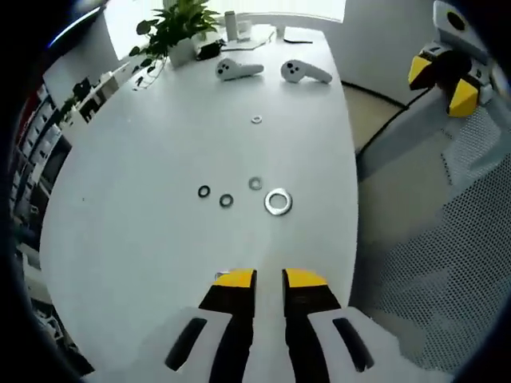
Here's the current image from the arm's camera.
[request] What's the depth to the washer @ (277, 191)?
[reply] ~8.9 inches
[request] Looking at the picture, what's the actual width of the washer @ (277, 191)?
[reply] ~1.4 inches
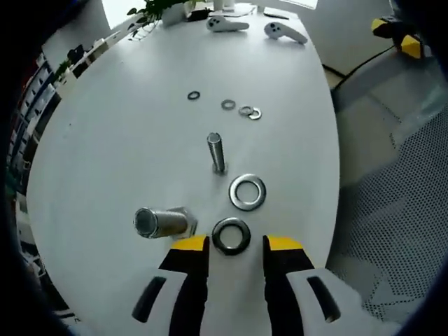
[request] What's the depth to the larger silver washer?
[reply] ~5.9 inches
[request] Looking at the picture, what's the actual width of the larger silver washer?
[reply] ~1.4 inches
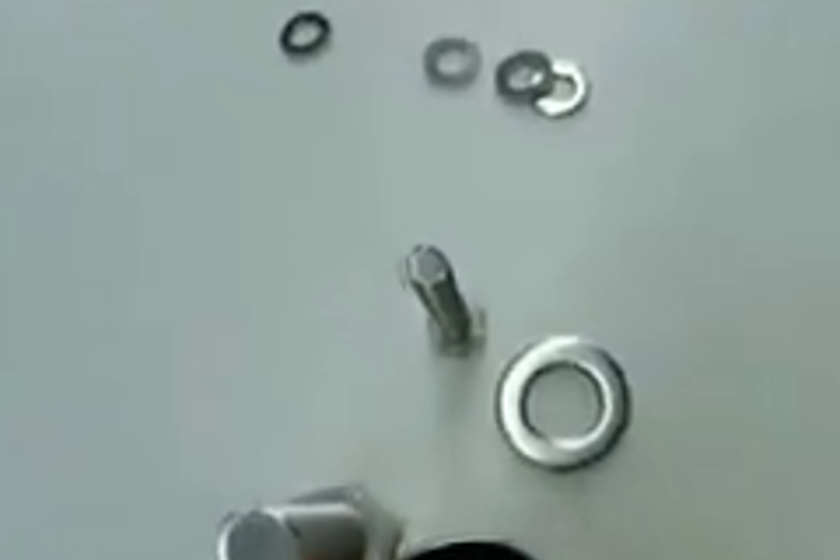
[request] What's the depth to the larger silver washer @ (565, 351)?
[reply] ~8.2 inches
